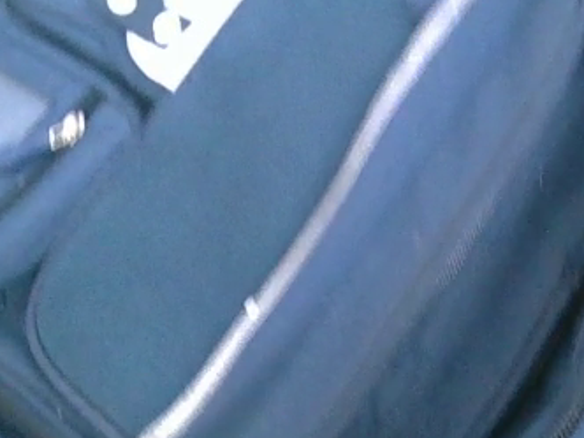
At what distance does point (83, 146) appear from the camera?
330 mm

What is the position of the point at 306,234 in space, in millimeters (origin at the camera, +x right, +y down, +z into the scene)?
(6, 6, 254)

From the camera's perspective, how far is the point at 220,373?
0.797ft

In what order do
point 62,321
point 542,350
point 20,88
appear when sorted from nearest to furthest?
point 542,350 < point 62,321 < point 20,88

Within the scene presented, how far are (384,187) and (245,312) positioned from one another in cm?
6.8

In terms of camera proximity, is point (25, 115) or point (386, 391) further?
point (25, 115)

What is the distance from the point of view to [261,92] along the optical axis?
0.29 meters

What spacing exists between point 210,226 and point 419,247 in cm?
8.7

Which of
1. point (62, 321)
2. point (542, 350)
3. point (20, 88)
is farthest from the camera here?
point (20, 88)

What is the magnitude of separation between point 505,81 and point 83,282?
181 millimetres

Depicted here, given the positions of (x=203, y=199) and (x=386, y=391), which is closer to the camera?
(x=386, y=391)

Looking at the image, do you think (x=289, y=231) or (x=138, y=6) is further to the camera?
(x=138, y=6)

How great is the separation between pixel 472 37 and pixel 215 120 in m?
0.12

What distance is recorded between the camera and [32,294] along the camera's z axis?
0.944 feet

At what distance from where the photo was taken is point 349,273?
248mm

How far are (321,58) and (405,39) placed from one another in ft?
0.13

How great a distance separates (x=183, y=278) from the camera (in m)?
0.27

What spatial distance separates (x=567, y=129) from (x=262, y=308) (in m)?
0.13

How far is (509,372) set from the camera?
207mm

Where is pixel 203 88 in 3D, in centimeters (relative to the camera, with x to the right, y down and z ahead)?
(-3.9, -5.8, 31.2)

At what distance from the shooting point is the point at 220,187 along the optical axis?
0.931 ft

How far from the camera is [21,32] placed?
0.39 metres

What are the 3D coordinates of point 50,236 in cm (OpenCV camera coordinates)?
(-10.1, 0.8, 30.4)
